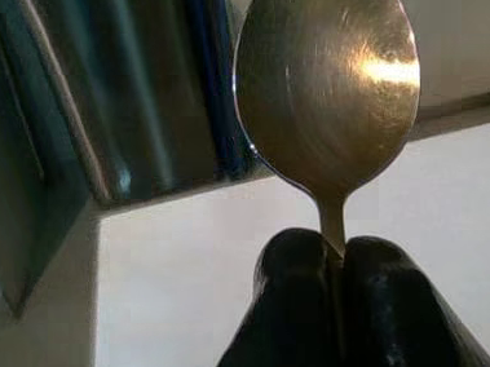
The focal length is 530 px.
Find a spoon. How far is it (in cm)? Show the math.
Position in the image: (326, 67)
Opposite edges: (240, 39), (407, 131)
Size in the image = sqrt((407 - 240)^2 + (131 - 39)^2) = 191 px
True size ≈ 4.2 cm
Depth = focal length * true size / size in the image = 530 * 4.2 / 191 = 11.7 cm
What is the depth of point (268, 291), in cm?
7.6
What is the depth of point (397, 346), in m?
0.066
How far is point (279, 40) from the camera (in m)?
0.117
